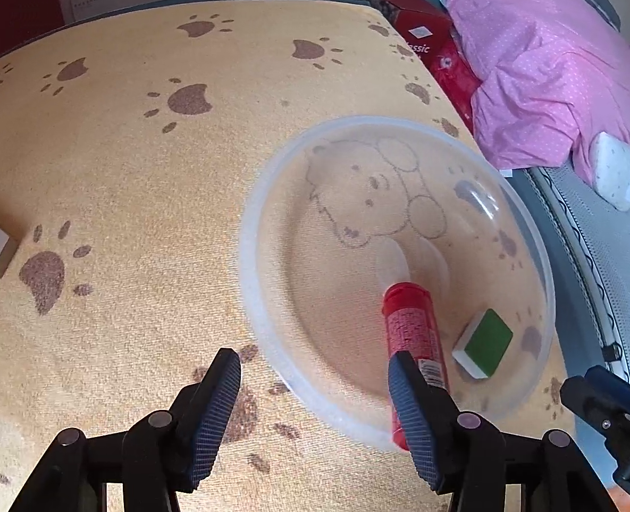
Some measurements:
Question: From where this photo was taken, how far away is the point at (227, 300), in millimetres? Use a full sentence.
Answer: The camera is separated from the point at (227, 300) by 185 mm.

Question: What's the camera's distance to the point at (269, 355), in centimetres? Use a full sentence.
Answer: In this image, the depth of the point at (269, 355) is roughly 14.8 cm.

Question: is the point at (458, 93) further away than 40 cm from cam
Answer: Yes.

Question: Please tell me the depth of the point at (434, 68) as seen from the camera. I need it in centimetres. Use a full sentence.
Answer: The point at (434, 68) is at a depth of 115.5 cm.

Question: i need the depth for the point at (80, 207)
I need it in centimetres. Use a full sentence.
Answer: The camera is separated from the point at (80, 207) by 18.6 cm.

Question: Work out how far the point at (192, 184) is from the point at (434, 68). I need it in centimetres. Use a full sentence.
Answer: The segment joining the point at (192, 184) and the point at (434, 68) has a length of 133.8 cm.

